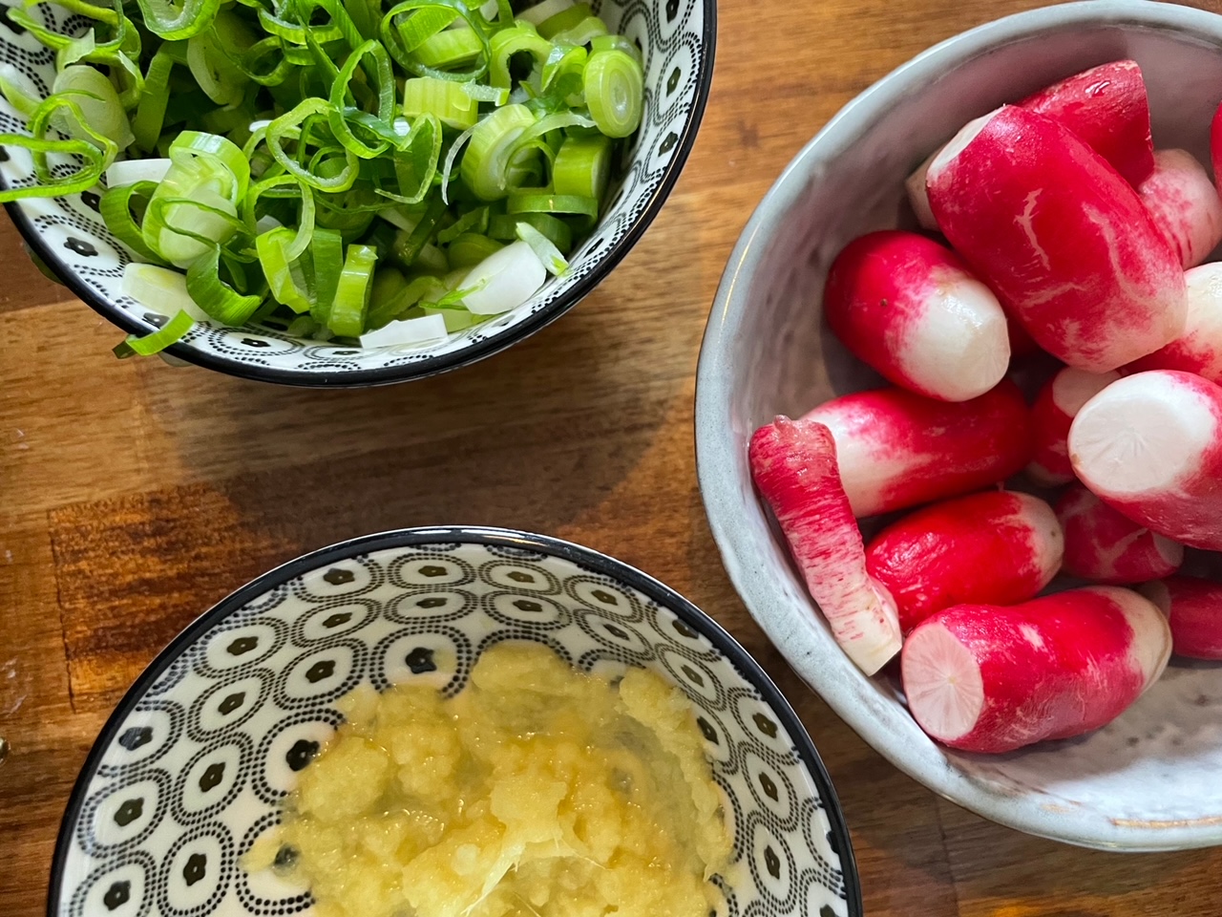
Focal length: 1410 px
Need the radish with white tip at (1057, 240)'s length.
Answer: About 4.5 cm.
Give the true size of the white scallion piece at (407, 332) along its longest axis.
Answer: About 1.3 cm.
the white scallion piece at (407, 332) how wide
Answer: About 0.4 cm.
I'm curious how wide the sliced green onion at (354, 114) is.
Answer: About 1.0 cm.
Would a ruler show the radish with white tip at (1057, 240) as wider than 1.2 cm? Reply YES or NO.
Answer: YES.
